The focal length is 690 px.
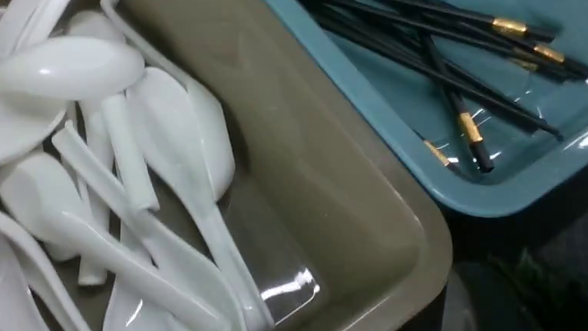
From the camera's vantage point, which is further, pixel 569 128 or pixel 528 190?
pixel 569 128

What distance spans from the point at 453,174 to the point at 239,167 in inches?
5.26

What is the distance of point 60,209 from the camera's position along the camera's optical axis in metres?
0.352

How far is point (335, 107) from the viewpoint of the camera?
1.110 ft

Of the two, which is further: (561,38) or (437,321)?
(561,38)

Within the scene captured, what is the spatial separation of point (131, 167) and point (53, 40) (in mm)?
85

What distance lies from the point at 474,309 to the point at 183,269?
26.9 centimetres

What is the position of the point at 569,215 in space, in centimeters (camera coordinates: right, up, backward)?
(16.2, -2.9, -42.4)

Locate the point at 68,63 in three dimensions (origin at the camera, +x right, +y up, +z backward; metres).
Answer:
(-0.122, 0.055, -0.368)

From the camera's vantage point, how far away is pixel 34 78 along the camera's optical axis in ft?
1.192

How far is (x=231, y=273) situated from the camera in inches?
14.31

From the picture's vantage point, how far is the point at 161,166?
0.380 meters

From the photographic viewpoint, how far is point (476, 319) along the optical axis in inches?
4.14

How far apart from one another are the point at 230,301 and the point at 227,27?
144 millimetres

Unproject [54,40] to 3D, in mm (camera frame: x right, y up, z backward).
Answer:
(-132, 69, -373)

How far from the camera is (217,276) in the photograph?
0.356 m

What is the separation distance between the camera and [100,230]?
35.4cm

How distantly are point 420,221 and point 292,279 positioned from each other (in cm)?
9.7

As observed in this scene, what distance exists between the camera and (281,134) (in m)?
0.367

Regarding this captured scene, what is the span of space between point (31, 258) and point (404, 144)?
0.195 meters

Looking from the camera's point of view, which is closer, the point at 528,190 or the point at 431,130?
the point at 528,190
